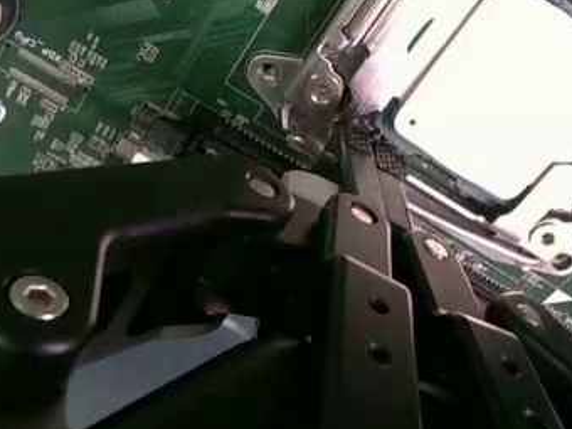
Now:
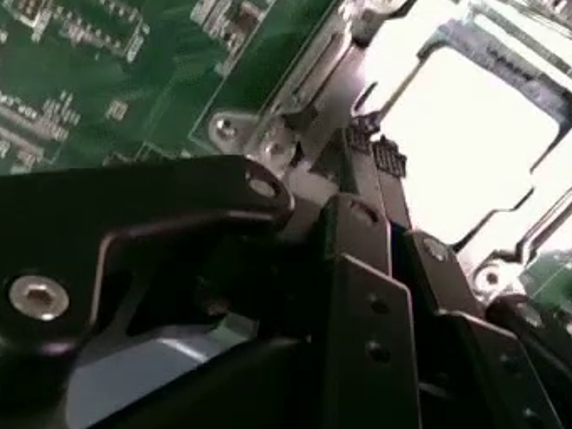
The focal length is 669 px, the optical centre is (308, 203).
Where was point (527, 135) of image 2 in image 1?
out of view
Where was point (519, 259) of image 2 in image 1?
out of view
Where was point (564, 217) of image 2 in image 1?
out of view
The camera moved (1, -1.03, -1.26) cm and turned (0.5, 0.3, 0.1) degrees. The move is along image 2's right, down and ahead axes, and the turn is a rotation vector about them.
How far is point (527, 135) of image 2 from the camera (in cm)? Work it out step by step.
Match in image 1: out of view, so can't triangulate
Depth: about 16.1 cm
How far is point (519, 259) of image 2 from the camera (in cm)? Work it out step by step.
Match in image 1: out of view, so can't triangulate
Depth: about 18.1 cm
